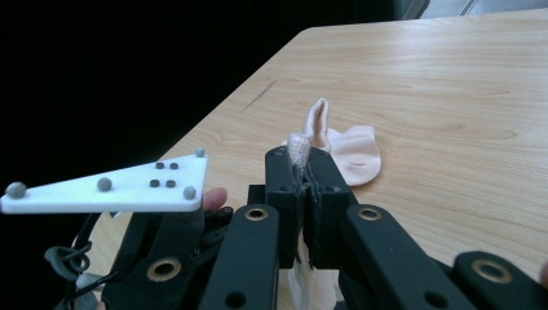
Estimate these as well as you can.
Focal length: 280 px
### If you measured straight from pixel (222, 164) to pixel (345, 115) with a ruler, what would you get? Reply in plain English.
Looks like 17.5 cm.

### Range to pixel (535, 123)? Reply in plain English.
About 25.5 cm from the camera.

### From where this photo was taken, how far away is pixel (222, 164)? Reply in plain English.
Looks like 38.3 cm.

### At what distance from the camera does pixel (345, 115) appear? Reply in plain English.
Maybe 36.1 cm.

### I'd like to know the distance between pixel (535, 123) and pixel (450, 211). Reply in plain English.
My estimate is 12.4 cm.

